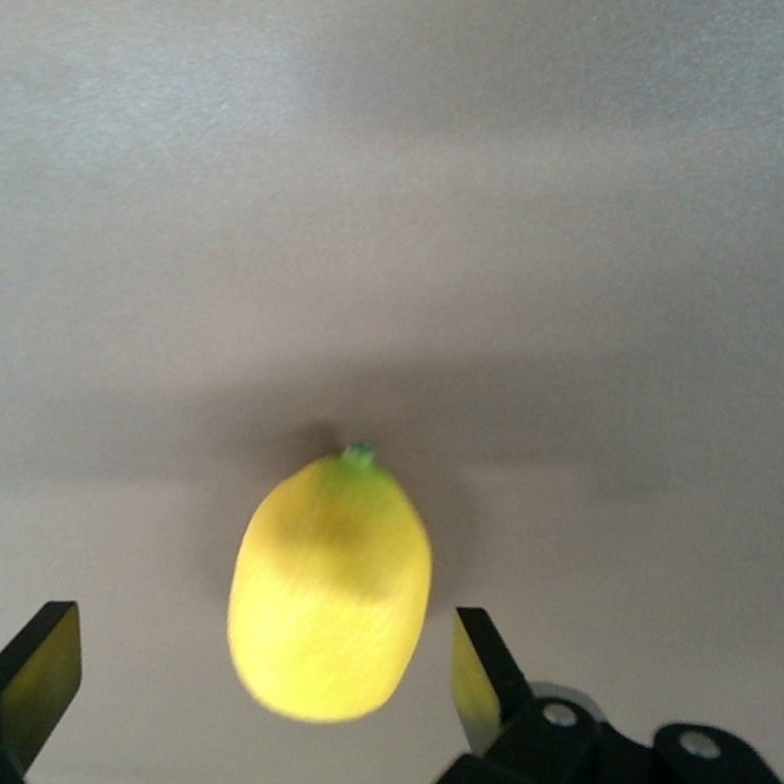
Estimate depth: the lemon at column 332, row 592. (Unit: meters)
0.179m
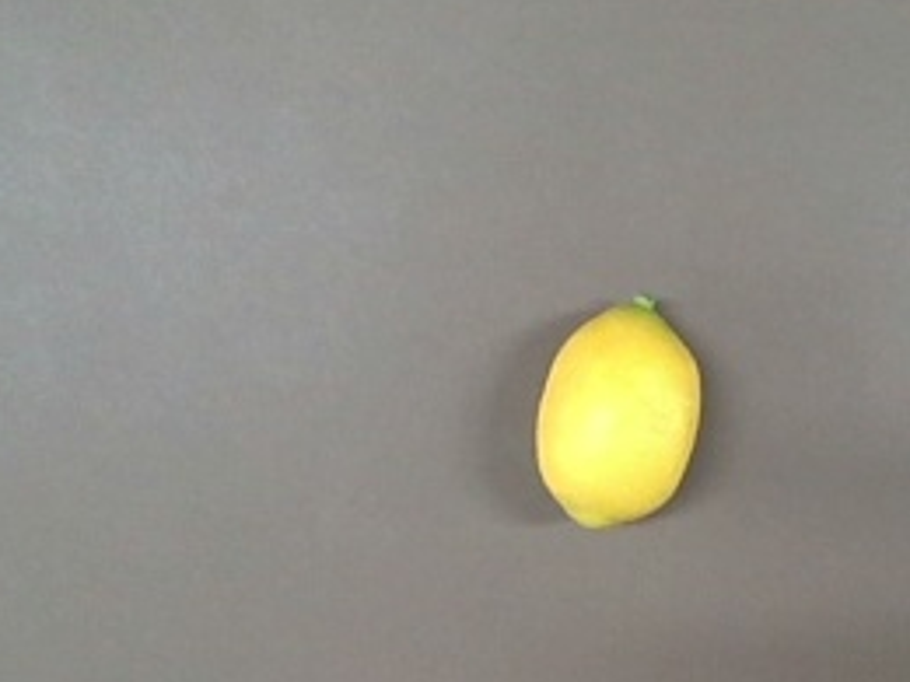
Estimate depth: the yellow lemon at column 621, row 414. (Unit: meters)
0.515m
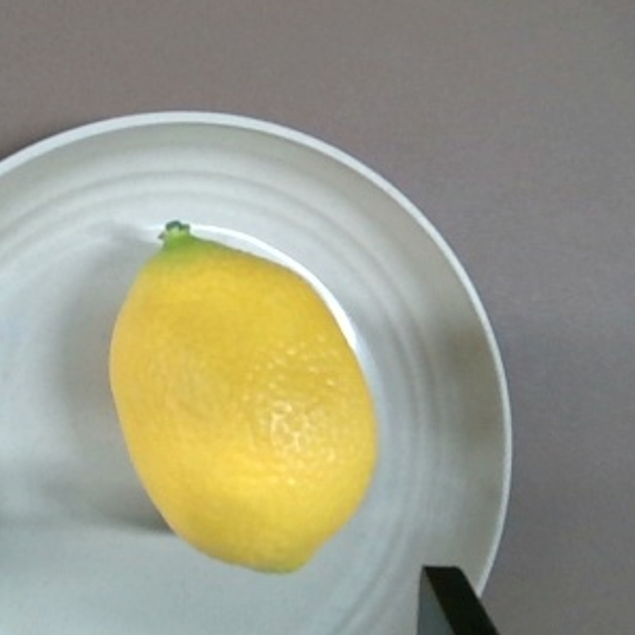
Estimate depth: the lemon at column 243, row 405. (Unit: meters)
0.183m
